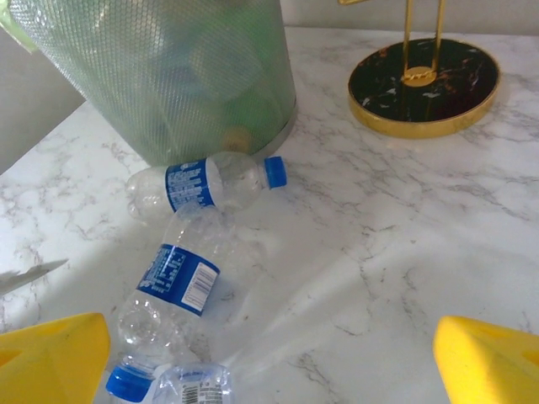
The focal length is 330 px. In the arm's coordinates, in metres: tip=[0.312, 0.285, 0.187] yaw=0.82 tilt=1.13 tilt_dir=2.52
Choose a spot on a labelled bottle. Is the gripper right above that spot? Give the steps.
Labelled bottle: at (191, 383)
Where the gripper would land: below the picture
Error right in the picture ≈ -0.084 m
Error up in the picture ≈ 0.012 m
Picture right, in the arm's axes = (cos(yaw), sin(yaw)) = (cos(0.82), sin(0.82)) = (0.682, 0.731)
Picture up, in the arm's axes = (-sin(yaw), cos(yaw)) = (-0.731, 0.682)
Move = error right × picture right + error up × picture up = -0.084 × (0.682, 0.731) + 0.012 × (-0.731, 0.682) = (-0.066, -0.053) m
Goal = tip + move = (0.312, 0.285) + (-0.066, -0.053) = (0.246, 0.232) m
Length of the move = √((-0.066)² + (-0.053)²) = 0.085 m
Lined up (within 0.02 m)? 0.085 ≥ 0.02, so no
